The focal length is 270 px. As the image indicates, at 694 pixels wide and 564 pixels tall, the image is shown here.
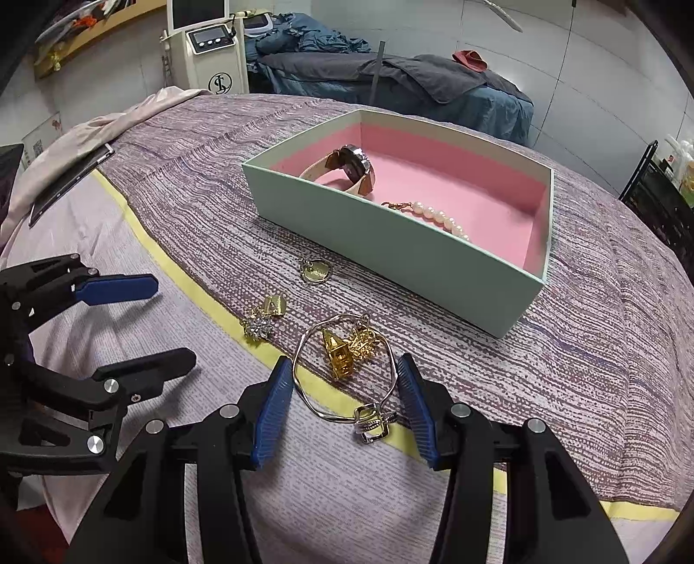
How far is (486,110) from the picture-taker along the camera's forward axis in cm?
57.1

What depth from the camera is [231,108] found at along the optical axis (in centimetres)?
38.0

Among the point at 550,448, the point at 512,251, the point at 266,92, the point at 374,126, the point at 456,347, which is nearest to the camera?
the point at 550,448

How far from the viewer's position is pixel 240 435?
6.6 centimetres

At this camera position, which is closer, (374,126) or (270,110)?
(374,126)

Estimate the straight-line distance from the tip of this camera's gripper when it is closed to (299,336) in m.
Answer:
0.029

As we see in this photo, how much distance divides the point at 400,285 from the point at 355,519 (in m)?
0.123

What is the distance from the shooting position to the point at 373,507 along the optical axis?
81 millimetres

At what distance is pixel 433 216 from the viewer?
182mm

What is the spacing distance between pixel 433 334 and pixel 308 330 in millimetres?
65

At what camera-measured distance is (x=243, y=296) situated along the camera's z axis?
152 millimetres

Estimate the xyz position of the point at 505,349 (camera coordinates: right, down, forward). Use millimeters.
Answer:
(84, 31, 122)

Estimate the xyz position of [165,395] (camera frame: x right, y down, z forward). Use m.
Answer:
(-0.096, 0.055, 0.110)

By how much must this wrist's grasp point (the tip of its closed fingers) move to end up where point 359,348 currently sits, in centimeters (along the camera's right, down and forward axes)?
(0.5, -0.9, -0.3)

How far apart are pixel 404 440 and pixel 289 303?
0.094 meters

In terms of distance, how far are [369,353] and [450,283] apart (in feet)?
0.170

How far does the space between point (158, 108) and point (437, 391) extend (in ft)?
2.566

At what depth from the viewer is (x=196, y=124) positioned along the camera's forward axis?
34.2 centimetres

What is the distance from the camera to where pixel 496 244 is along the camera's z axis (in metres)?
0.167

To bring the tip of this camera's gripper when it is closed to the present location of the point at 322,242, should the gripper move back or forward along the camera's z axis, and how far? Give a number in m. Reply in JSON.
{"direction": "forward", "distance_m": 0.040}

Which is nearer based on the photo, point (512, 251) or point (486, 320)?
point (486, 320)

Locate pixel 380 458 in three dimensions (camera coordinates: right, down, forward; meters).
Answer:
(0.014, 0.070, 0.095)

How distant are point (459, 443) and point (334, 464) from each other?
0.181 feet

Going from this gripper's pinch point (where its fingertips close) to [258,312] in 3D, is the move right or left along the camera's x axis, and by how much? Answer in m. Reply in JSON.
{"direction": "left", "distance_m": 0.051}

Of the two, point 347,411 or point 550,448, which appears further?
point 347,411

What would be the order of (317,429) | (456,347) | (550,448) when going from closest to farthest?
(550,448), (317,429), (456,347)

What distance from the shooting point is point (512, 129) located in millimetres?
667
